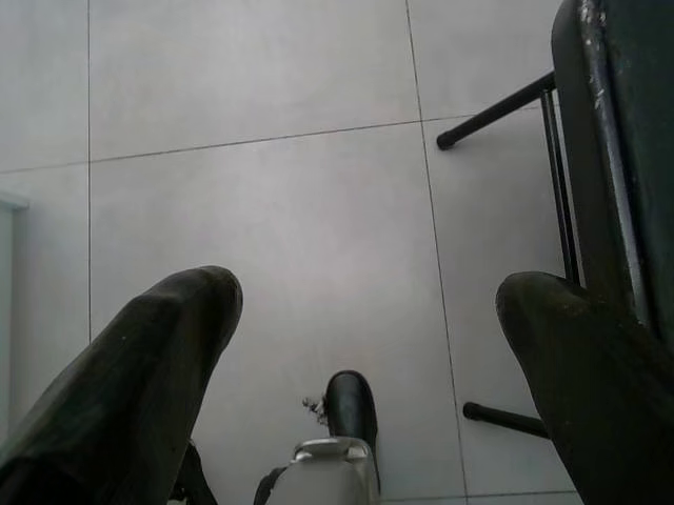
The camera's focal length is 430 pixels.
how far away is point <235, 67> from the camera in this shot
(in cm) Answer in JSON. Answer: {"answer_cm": 68.4}
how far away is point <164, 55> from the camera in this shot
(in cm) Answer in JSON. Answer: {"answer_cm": 69.5}
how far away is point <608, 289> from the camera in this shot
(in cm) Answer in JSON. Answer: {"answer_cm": 24.8}
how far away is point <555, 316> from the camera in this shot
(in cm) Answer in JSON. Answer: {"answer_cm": 8.0}
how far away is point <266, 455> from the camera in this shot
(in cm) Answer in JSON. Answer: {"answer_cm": 62.1}
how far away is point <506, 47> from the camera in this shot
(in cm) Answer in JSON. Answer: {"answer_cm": 65.1}
